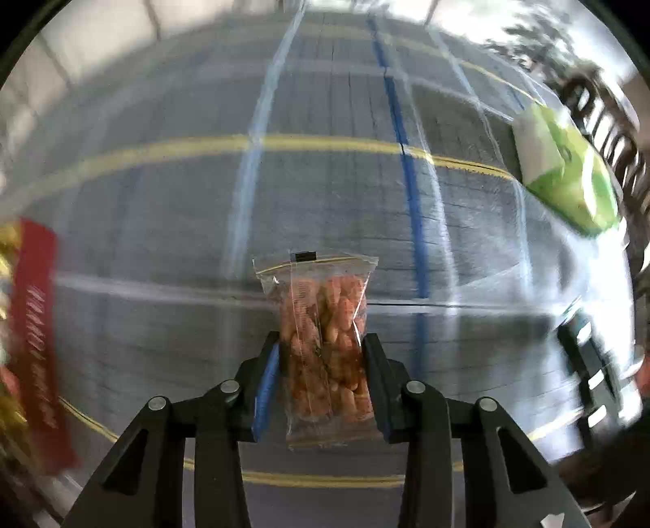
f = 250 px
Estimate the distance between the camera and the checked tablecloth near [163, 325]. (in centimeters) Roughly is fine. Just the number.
13
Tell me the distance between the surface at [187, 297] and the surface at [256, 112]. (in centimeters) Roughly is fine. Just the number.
14
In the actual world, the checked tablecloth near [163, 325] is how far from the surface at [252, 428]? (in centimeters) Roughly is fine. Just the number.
10
